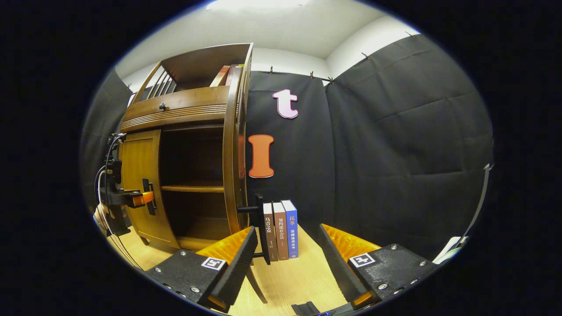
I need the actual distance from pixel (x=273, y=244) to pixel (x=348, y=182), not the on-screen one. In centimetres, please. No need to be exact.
Estimated: 71 centimetres.
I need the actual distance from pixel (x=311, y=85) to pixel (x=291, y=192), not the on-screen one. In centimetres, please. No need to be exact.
Estimated: 109 centimetres.
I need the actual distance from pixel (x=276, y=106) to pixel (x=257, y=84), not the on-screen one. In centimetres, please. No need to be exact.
Estimated: 32 centimetres.
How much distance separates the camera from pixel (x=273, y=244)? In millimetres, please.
Estimated at 484 millimetres.
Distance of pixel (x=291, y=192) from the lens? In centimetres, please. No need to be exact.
Around 102 centimetres.
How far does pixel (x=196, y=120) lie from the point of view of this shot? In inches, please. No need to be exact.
Pixel (x=196, y=120) sits about 15 inches away.
